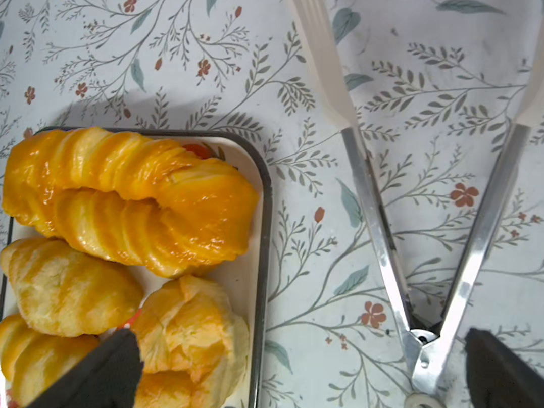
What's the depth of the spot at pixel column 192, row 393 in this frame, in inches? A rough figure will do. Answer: Somewhere near 9 in.
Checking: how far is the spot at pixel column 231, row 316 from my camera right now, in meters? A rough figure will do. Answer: Looks like 0.22 m.
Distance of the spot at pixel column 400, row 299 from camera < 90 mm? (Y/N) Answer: N
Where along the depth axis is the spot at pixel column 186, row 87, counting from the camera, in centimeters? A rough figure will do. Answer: Estimated at 28 cm.
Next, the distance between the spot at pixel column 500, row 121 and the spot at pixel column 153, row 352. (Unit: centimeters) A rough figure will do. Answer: Somewhere around 25 cm.
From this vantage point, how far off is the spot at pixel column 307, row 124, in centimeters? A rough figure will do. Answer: That's 24 cm.
